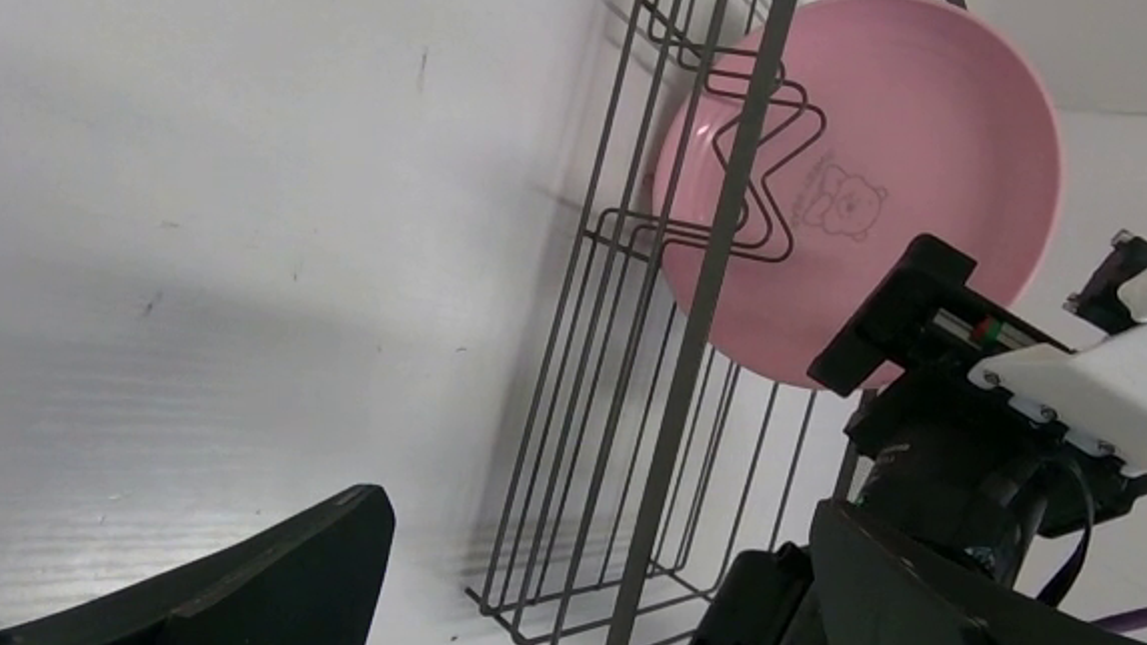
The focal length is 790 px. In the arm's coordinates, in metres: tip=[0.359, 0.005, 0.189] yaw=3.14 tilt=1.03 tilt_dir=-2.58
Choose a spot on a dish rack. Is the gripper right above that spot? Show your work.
Dish rack: at (661, 463)
Going straight down, the gripper lands at: (147, 340)
Error right in the image ≈ 0.128 m
Error up in the image ≈ -0.063 m
Image right, in the arm's axes = (cos(yaw), sin(yaw)) = (cos(3.14), sin(3.14)) = (-1.000, 0.002)
Image up, in the arm's axes = (-sin(yaw), cos(yaw)) = (-0.002, -1.000)
Move = error right × image right + error up × image up = 0.128 × (-1.000, 0.002) + (-0.063) × (-0.002, -1.000) = (-0.128, 0.063) m
Goal = tip + move = (0.359, 0.005) + (-0.128, 0.063) = (0.231, 0.068) m
Distance to move = √((-0.128)² + 0.063²) = 0.143 m
Lined up (within 0.02 m)? 0.143 ≥ 0.02, so no
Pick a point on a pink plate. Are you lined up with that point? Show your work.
Pink plate: at (937, 141)
Going straight down, the gripper lands at: (147, 340)
Error right in the image ≈ 0.324 m
Error up in the image ≈ 0.048 m
Image right, in the arm's axes = (cos(yaw), sin(yaw)) = (cos(3.14), sin(3.14)) = (-1.000, 0.002)
Image up, in the arm's axes = (-sin(yaw), cos(yaw)) = (-0.002, -1.000)
Move = error right × image right + error up × image up = 0.324 × (-1.000, 0.002) + 0.048 × (-0.002, -1.000) = (-0.324, -0.047) m
Goal = tip + move = (0.359, 0.005) + (-0.324, -0.047) = (0.035, -0.042) m
Distance to move = √((-0.324)² + (-0.047)²) = 0.327 m
Lined up (within 0.02 m)? 0.327 ≥ 0.02, so no
